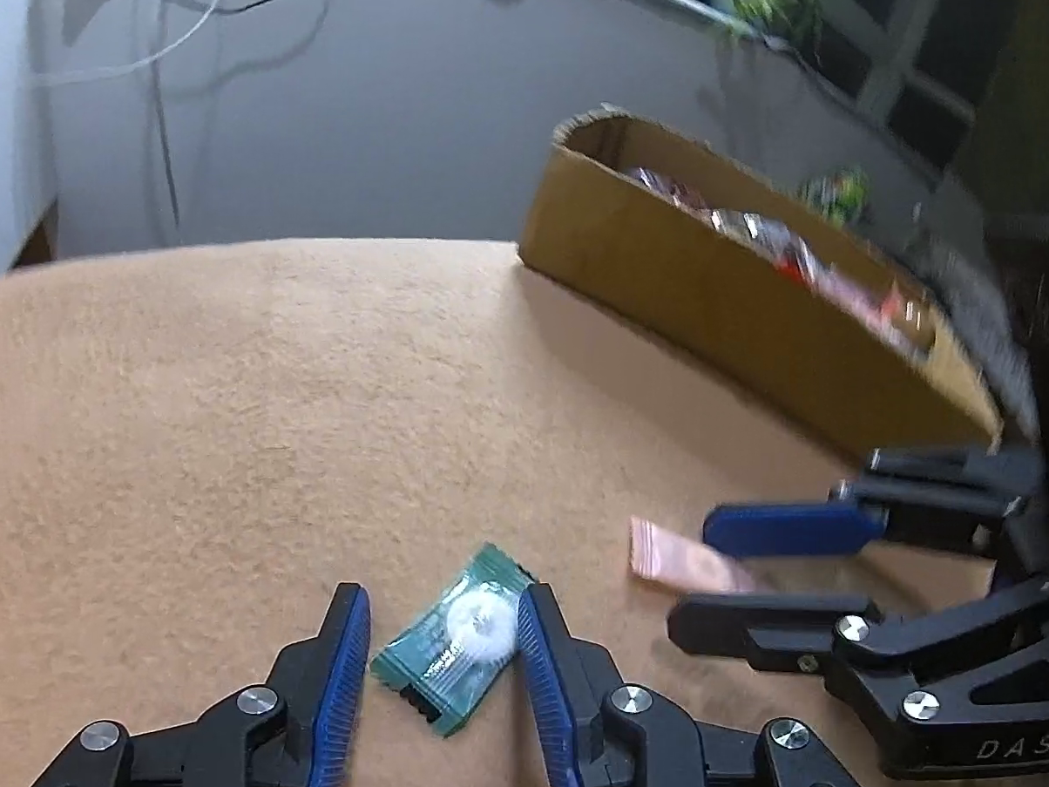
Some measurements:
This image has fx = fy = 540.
the depth move for the green candy packet at x=447, y=658 to reach the cardboard box at x=621, y=245, relative to the camera, is farther
If the robot picked up the green candy packet at x=447, y=658, it would carry it to the pink packet at x=670, y=559 by moving it to the right in the frame.
Moving the cardboard box at x=621, y=245 over to the green candy packet at x=447, y=658 requires a horizontal shift in the frame to the left.
Along the image's vertical axis, the cardboard box at x=621, y=245 is displaced from the pink packet at x=670, y=559 in this direction: up.
